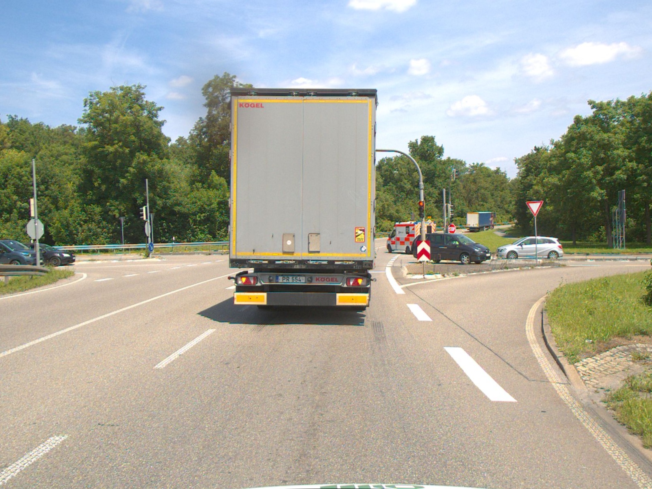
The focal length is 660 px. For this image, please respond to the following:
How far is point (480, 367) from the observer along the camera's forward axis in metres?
7.92

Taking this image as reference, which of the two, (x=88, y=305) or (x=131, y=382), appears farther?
(x=88, y=305)

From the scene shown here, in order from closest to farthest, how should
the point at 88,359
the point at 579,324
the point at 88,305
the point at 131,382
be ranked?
the point at 131,382 < the point at 88,359 < the point at 579,324 < the point at 88,305

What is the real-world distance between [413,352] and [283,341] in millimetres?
2017

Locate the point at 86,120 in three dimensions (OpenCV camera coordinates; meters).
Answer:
(-20.94, -10.34, 57.90)

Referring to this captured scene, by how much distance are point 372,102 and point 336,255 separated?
8.54ft

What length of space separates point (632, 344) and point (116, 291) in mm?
14187

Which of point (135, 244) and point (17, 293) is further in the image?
point (135, 244)

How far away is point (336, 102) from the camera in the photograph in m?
11.4

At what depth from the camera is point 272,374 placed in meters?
7.43

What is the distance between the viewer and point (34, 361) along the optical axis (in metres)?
8.24

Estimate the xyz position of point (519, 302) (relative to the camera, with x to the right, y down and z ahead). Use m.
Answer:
(4.67, 1.33, 15.77)

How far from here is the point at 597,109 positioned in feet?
188

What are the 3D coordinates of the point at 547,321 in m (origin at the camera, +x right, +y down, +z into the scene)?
(3.94, 1.31, 11.64)

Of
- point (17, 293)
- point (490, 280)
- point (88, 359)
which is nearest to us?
point (88, 359)

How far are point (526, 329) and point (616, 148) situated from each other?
49205 mm

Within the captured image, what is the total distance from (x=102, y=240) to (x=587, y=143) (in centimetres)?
4315

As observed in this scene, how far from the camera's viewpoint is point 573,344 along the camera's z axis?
28.5 ft

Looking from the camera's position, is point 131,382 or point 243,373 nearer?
point 131,382

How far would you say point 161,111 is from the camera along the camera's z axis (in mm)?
63372

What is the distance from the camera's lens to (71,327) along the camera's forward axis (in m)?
11.2

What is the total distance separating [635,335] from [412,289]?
10.8 meters

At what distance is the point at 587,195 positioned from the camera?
5481cm
